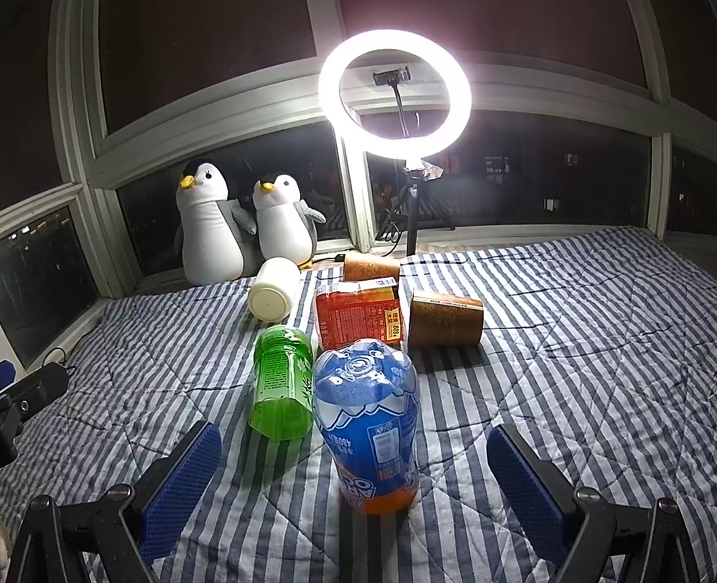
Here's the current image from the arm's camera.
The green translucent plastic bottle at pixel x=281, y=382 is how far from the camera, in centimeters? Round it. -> 29
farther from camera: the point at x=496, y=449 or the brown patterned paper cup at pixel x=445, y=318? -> brown patterned paper cup at pixel x=445, y=318
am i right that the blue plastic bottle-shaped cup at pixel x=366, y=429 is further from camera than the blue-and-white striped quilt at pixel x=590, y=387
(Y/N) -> N
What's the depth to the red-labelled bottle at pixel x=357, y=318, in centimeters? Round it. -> 37
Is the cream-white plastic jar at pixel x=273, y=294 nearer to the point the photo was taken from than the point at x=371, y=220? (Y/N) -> Y
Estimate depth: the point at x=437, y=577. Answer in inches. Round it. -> 6
